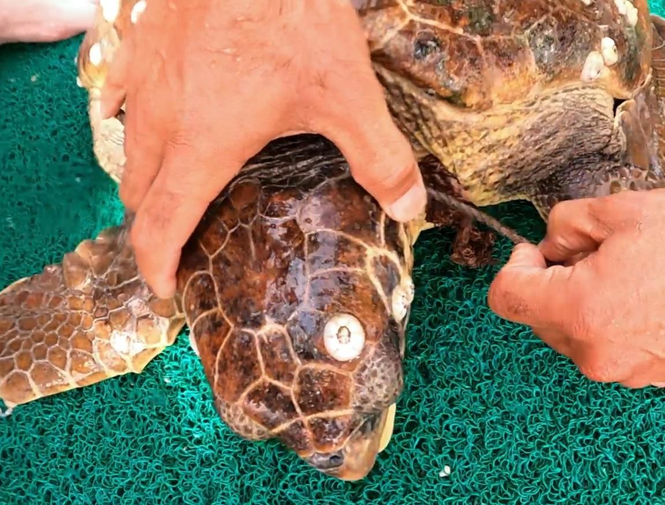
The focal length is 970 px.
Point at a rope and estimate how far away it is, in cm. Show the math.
Pixel: (477, 216)
Edge pixels: (427, 189), (531, 242)
Span in the image = sqrt((531 - 427)**2 + (242 - 189)**2) = 117 px
Real span ~ 5.8 cm
Distance from the camera = focal length * real span / span in the image = 970 * 5.8 / 117 = 48.1 cm
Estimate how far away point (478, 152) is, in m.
0.474
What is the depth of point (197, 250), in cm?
42.6
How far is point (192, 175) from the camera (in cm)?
37.6
